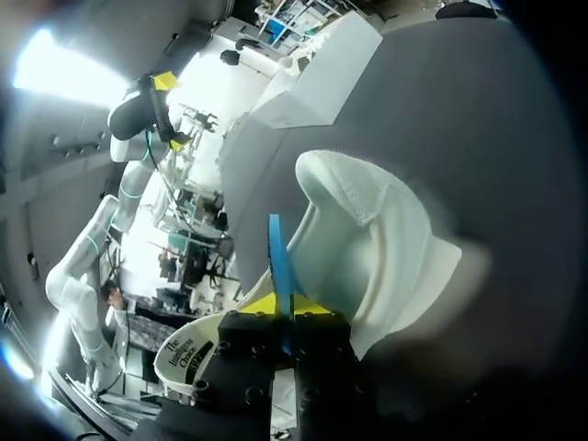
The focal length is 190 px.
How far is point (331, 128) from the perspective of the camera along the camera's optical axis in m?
0.306

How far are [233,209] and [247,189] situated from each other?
0.118 metres

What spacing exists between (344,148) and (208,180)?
446.8 cm

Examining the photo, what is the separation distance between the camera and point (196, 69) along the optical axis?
308.6 cm

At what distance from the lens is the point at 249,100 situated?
3.900 m

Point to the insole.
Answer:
(278, 253)

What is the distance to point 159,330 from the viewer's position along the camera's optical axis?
4.895 ft

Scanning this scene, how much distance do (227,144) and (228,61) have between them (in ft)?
9.258

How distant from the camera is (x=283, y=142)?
482 millimetres

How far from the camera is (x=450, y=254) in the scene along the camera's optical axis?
10.4 cm

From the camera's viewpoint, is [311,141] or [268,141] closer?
[311,141]

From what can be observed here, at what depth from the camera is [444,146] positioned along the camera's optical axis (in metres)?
0.128

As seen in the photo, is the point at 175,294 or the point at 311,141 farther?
the point at 175,294

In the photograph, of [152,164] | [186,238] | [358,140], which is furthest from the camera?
[186,238]

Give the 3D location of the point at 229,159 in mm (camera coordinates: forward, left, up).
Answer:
(1394, 452, 485)

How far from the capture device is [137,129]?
0.738ft

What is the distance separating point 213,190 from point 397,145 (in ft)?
13.097

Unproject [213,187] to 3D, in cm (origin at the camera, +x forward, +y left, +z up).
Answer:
(401.8, 163.6, 76.2)
